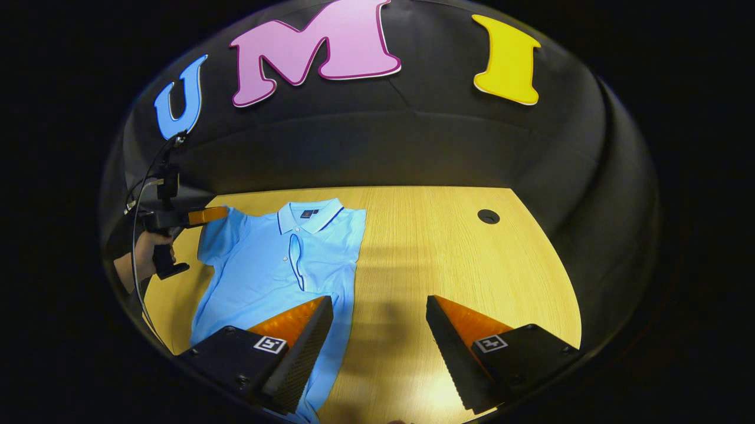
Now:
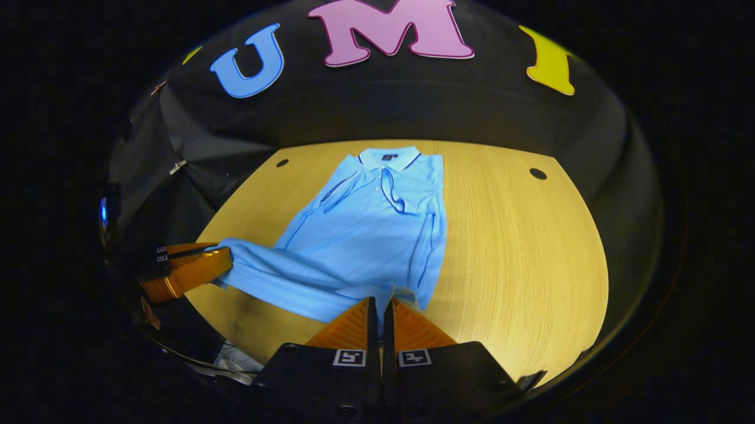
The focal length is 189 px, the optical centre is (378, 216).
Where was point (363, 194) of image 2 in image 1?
[270, 265]
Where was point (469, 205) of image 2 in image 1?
[387, 279]
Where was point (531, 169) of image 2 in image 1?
[479, 212]
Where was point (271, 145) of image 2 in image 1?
[208, 192]
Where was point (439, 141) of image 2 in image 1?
[369, 186]
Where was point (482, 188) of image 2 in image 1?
[409, 251]
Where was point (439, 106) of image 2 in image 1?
[361, 146]
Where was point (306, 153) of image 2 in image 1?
[237, 203]
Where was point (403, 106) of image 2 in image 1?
[320, 150]
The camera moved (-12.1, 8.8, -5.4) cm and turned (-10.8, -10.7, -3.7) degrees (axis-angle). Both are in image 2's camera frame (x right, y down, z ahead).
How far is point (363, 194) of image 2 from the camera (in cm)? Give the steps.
Match in image 1: (270, 265)
Lens distortion: too large to triangulate
Depth by eye: about 42.4 cm
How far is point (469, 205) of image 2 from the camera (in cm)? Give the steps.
Match in image 1: (387, 279)
Lens distortion: too large to triangulate
Depth by eye: about 35.6 cm
